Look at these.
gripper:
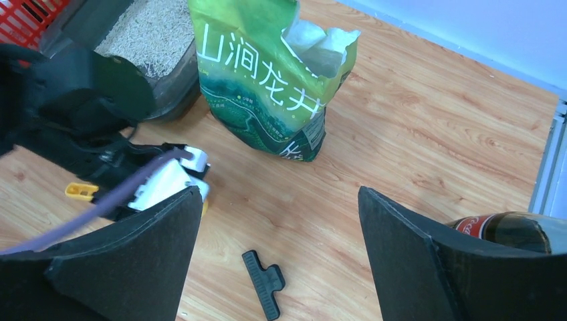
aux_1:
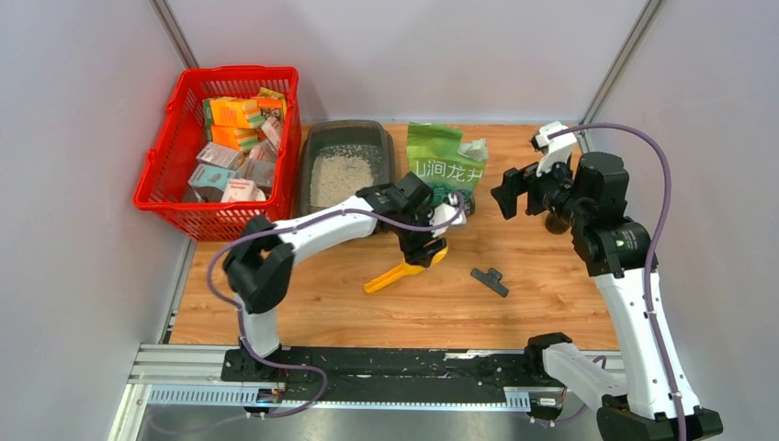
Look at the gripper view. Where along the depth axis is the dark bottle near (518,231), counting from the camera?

About 254 millimeters

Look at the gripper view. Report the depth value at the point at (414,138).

About 499 millimeters

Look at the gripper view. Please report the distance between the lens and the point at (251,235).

About 445 millimeters

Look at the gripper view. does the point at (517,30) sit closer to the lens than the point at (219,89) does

Nope

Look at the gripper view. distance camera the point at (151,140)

About 491 millimeters

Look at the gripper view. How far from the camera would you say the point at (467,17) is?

About 523 millimeters

